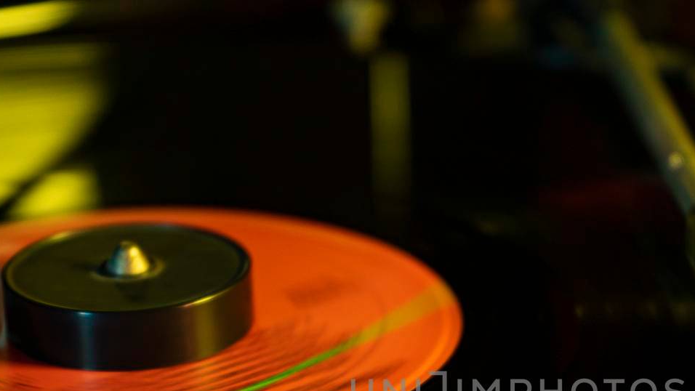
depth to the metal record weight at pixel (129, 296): 0.30 m
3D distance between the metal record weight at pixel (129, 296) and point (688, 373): 0.09 m
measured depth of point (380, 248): 0.34 m
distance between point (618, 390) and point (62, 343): 0.08 m
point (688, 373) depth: 0.28 m
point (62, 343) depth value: 0.29 m
